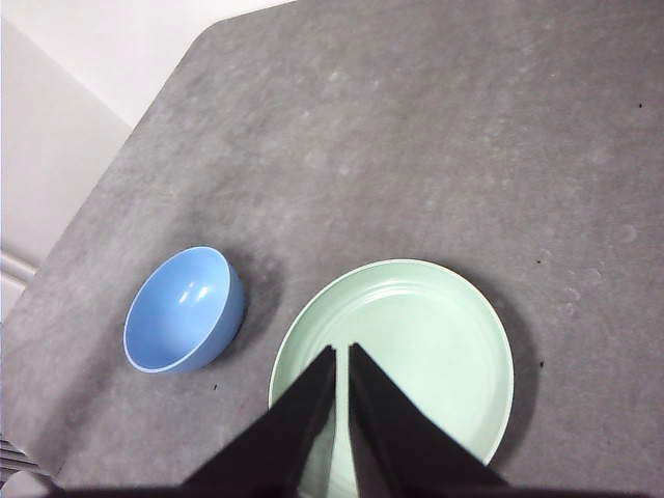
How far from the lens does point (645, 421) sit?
0.286 metres

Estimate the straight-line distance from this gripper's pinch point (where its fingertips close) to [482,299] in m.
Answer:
0.244

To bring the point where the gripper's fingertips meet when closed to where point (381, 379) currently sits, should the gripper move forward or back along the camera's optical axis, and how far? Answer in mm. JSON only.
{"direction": "back", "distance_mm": 23}

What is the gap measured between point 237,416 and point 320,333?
112 mm

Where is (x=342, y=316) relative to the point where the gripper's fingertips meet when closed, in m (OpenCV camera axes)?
(0.001, 0.032, 0.294)

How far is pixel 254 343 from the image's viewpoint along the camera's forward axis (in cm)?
46.6

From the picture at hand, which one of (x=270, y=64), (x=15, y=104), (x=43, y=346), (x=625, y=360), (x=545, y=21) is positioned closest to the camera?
(x=625, y=360)

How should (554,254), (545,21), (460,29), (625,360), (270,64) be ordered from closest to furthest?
(625,360) → (554,254) → (545,21) → (460,29) → (270,64)

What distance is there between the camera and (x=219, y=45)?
0.880 meters

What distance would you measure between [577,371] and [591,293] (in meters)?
0.059

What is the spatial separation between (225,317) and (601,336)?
31.3cm

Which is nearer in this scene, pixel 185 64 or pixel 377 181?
pixel 377 181

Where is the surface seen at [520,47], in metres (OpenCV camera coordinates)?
(0.191, -0.213, 0.499)

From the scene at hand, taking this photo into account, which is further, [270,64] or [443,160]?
[270,64]

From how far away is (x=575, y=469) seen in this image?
0.954ft

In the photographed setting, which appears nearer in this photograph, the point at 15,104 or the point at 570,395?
the point at 570,395

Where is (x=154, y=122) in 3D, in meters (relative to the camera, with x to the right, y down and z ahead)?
(-0.333, -0.223, 0.840)

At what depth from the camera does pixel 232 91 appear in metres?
0.758

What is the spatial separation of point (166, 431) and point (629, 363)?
40.5 cm

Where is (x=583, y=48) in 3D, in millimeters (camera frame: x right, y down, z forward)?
(237, -194, 457)

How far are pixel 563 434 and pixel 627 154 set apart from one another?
0.749 feet

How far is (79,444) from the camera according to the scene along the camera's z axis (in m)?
0.511

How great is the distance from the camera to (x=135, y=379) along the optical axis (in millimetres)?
524

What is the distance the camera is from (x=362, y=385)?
0.318ft

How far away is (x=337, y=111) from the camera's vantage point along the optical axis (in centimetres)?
59.6

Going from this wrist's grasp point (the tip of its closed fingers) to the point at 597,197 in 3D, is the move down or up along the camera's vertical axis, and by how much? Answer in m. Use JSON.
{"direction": "up", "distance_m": 0.069}

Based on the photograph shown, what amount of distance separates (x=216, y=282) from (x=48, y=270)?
400 millimetres
